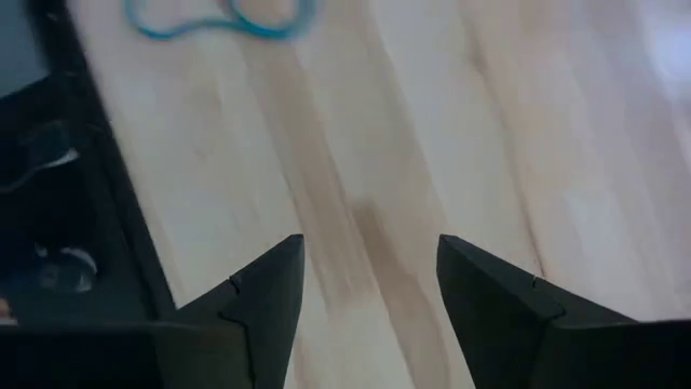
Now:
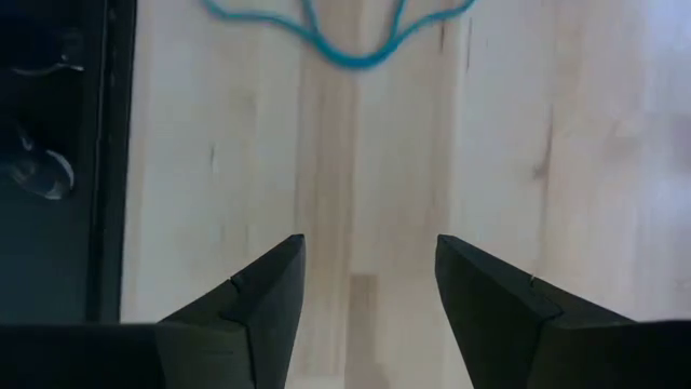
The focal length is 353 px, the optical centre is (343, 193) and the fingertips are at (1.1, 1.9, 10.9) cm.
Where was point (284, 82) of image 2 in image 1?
[234, 72]
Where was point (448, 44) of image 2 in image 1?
out of view
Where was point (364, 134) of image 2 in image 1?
[316, 87]
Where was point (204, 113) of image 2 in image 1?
[180, 124]
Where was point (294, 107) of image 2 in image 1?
[250, 89]
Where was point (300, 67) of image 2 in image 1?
[242, 53]
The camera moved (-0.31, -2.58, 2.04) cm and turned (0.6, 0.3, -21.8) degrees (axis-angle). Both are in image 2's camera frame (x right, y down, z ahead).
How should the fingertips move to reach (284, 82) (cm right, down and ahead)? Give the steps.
In image 1: (234, 72)
Lens distortion: small
Corrected for the turn = (234, 72) rotated by (-0.6, -0.3, 21.8) degrees = (284, 44)
Disparity in y = 44 - 82 = -38 px
Pixels from centre = 44 - 193 = -149 px
Depth = (focal length × move down - pixels from centre × move ahead) / disparity = (353 × (-2.58) - (-149) × 2.04) / (-38) = (-910.74 - (-303.96)) / (-38) = -606.78 / (-38) = 16.0 cm
Right of the camera = (x - centre x) × depth / focal length = (284 - 343) × 16.0 / 353 = -2.7 cm
Down from the camera = (y - centre y) × depth / focal length = (82 - 193) × 16.0 / 353 = -5.0 cm
Offset = (right, down, depth) - fingertips = (-2.7, -5.0, 16.0) - (1.1, 1.9, 10.9) = (-3.8, -6.9, 5.1) cm
Would the fingertips close on that exact spot? no
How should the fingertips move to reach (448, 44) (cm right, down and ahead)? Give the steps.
In image 1: out of view, so can't triangulate
Depth by eye ≈ 15.7 cm
Right of the camera = (x - centre x) × depth / focal length = (448 - 343) × 15.7 / 353 = 4.7 cm
Down from the camera = (y - centre y) × depth / focal length = (44 - 193) × 15.7 / 353 = -6.6 cm
Offset = (right, down, depth) - fingertips = (4.7, -6.6, 15.7) - (1.1, 1.9, 10.9) = (3.6, -8.5, 4.8) cm
Would the fingertips close on that exact spot? no
